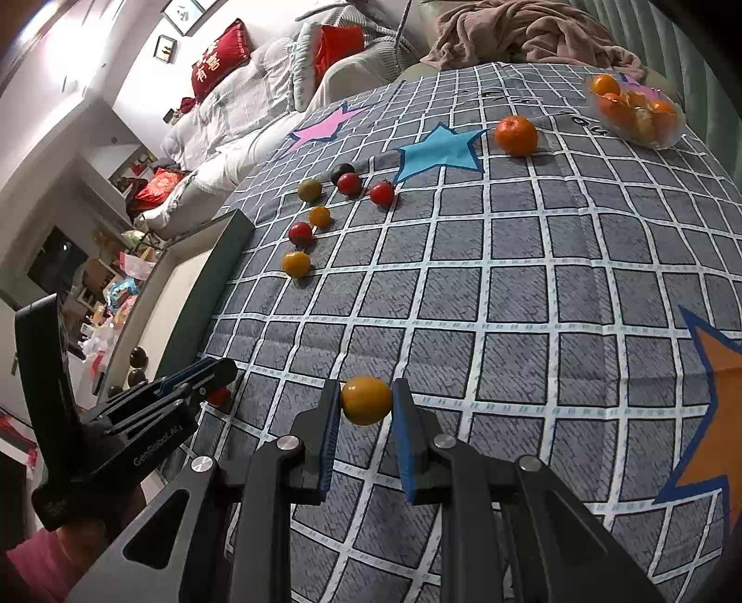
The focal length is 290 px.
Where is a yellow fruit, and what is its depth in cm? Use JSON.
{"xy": [367, 396], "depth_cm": 11.0}
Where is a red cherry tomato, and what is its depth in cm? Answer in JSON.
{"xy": [348, 182], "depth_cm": 24.9}
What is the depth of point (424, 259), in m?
0.179
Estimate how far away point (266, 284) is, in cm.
24.1
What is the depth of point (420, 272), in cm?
17.6
